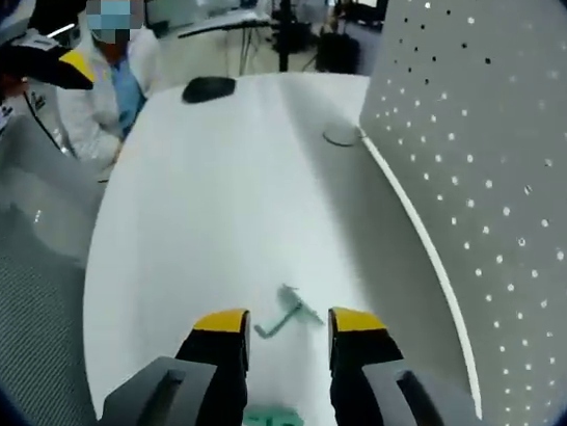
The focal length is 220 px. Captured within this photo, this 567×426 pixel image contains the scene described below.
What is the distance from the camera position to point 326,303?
164 millimetres

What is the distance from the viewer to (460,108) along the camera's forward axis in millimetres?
117

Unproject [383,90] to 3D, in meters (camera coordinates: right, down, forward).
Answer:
(0.116, -0.141, 0.208)

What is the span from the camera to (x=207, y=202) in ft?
0.70

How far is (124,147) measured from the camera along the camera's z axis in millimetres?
266

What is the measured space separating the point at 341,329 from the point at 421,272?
5.70 inches

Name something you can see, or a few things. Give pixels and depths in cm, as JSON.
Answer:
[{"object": "small round disc", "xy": [343, 135], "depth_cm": 28.4}]

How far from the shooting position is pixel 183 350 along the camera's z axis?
6.7 cm

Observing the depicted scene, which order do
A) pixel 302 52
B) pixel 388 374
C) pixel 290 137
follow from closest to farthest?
pixel 388 374 < pixel 290 137 < pixel 302 52

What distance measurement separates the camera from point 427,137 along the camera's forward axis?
6.52 inches

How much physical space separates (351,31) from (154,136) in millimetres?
2642

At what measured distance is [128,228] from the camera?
0.19 meters

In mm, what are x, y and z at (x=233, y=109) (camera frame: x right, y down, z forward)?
(-81, -164, 317)

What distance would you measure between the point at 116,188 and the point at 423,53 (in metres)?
0.37

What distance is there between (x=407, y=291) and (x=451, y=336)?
7.2cm

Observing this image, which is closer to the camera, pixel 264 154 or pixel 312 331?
pixel 312 331

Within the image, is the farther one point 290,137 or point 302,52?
point 302,52

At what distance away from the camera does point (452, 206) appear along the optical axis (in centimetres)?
15.2
